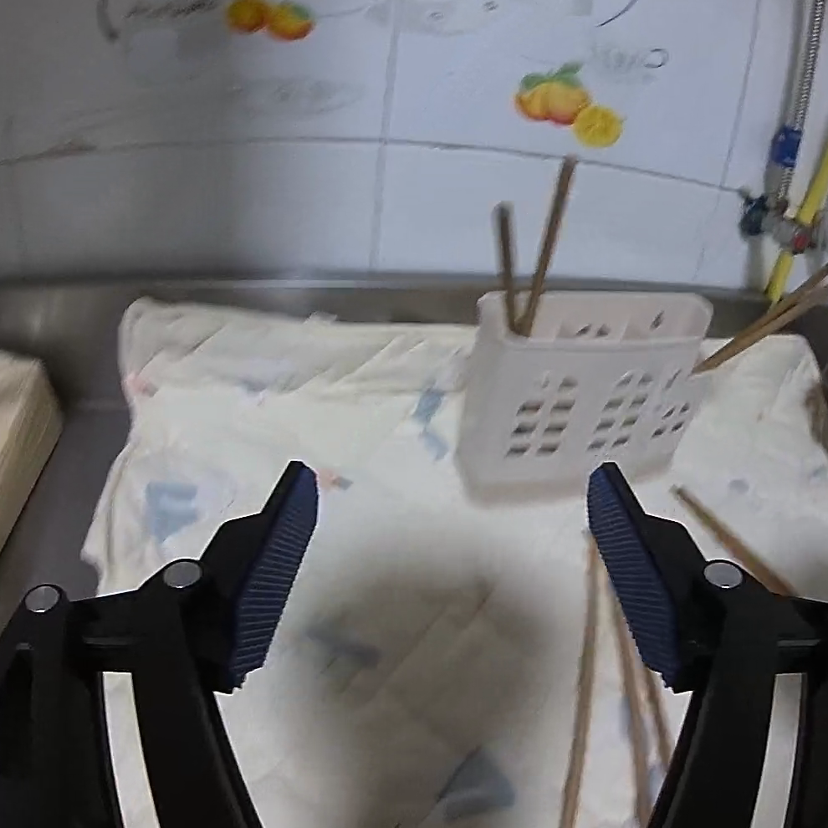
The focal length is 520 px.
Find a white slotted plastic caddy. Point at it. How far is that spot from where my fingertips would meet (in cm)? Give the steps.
Where the fingertips would meet: at (451, 474), depth ≈ 13.1 cm
White slotted plastic caddy: at (603, 382), depth ≈ 32.4 cm
Forward = object depth - fingertip depth = 32.4 - 13.1 = 19.3 cm
Right of the fingertips ≈ 9.8 cm
Down from the fingertips ≈ -0.7 cm
Straight-line distance = √(forward² + right² + down²) = √(19.3² + 9.8² + (-0.7)²) = 21.7 cm
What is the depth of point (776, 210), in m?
0.43
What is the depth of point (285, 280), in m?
0.39
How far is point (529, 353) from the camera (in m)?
0.30
